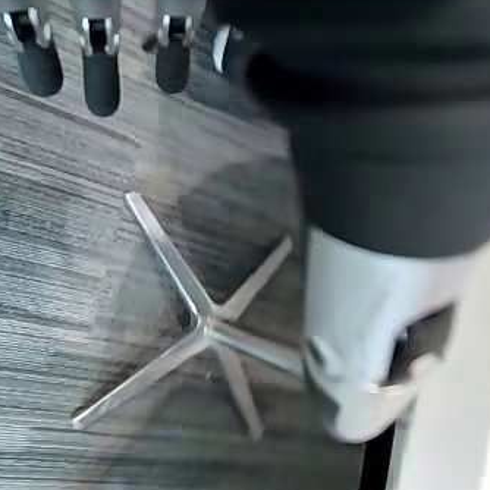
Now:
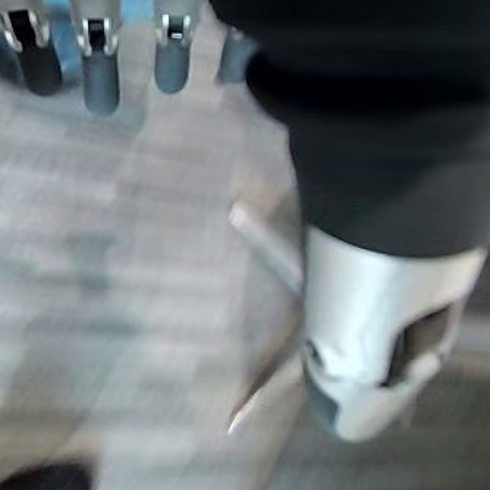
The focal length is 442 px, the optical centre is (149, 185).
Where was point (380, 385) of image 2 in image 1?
on the gripper
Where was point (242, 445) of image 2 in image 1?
[83, 439]
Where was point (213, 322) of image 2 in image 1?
[80, 310]
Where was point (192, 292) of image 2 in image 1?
[64, 276]
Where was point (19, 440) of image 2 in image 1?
out of view
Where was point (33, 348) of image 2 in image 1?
out of view
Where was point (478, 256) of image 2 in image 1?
on the gripper
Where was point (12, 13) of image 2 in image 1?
on the gripper
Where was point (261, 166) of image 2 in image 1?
[170, 156]
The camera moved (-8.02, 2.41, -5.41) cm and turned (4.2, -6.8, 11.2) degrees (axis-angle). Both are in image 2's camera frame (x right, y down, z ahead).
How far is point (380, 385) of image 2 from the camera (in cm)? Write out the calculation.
Match in image 1: it moves with the camera, so can't triangulate
Estimated depth ~ 6.7 cm
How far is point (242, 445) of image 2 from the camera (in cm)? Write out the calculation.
Match in image 1: (83, 439)
Lens distortion: small
Corrected for the turn = (83, 439) rotated by (-4.2, 6.8, -11.2) degrees = (190, 486)
Disparity in x = 190 - 242 = -52 px
Pixels from centre = 190 - 149 = 41 px
Depth = (focal length * move right - pixels from centre * move ahead) / disparity = (442 * (-8.02) - 41 * (-5.41)) / (-52) = (-3544.84 - (-221.81)) / (-52) = -3323.03 / (-52) = 63.9 cm
